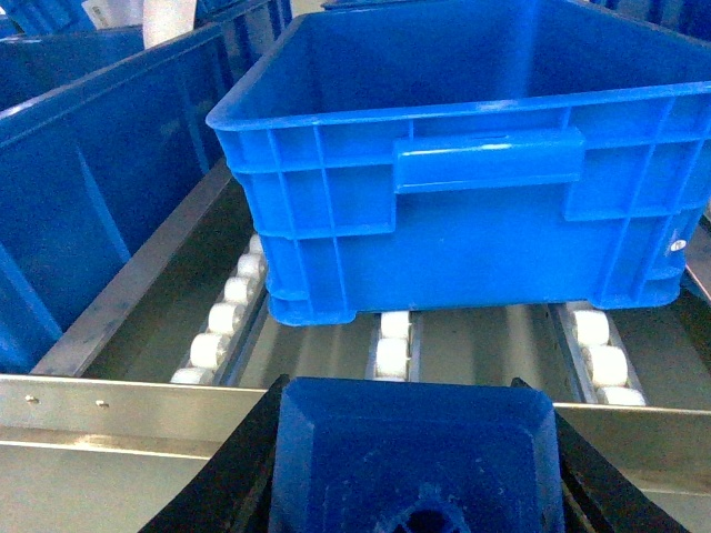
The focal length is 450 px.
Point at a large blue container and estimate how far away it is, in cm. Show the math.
Pixel: (383, 458)
Edges: (277, 455), (557, 455)
Span in the image = 557 - 277 = 280 px
Actual span ≈ 4.2 cm
Distance = focal length * actual span / span in the image = 450 * 4.2 / 280 = 6.8 cm
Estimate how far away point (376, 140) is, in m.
0.25
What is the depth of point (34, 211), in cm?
31.7
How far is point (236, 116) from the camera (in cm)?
27.0
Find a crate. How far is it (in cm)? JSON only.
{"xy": [450, 152], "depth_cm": 23.8}
